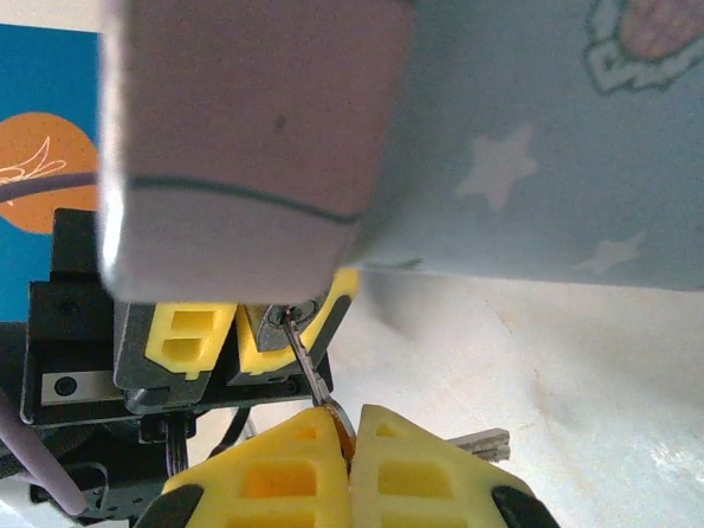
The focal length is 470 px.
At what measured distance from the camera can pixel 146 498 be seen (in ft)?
0.800

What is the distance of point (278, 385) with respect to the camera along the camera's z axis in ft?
0.522

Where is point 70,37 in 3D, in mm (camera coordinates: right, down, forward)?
(-371, -299, 600)

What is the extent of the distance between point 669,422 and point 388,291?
11.7 centimetres

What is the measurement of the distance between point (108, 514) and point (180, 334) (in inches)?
7.59

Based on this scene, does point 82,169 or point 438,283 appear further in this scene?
point 82,169

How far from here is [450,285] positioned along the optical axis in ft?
0.495

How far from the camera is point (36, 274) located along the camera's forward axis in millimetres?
632

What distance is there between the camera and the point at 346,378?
0.817 ft

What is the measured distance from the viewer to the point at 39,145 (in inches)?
23.93

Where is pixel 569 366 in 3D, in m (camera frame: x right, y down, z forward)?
(0.050, 0.024, 0.108)

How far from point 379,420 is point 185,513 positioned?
0.123 feet

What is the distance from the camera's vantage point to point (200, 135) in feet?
0.106

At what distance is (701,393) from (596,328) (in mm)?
22

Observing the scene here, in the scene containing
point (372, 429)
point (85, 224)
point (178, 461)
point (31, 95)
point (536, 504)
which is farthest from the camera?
point (31, 95)

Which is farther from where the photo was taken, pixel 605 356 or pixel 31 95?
pixel 31 95

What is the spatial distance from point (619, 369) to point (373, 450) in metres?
0.057

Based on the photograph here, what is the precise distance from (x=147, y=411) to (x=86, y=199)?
1.977 feet

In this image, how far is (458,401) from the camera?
151mm

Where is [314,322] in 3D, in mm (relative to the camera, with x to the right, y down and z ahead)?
(-11, 17, 133)

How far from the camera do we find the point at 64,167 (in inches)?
24.51

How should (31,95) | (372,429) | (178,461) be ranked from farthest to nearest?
(31,95) > (178,461) > (372,429)

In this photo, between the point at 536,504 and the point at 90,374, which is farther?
the point at 90,374
